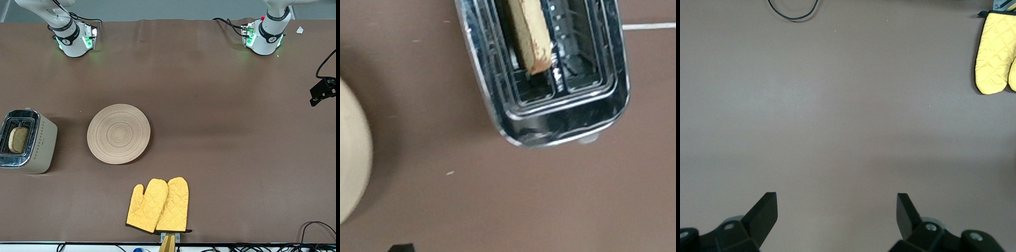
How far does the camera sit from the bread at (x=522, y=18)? 42.7 centimeters
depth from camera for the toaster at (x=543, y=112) 47.1 centimeters
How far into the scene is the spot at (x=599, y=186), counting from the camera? 70.1 centimeters
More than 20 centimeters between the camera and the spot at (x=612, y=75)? yes
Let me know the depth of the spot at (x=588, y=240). 73.3 centimeters
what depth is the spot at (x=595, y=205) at 71.2 centimeters
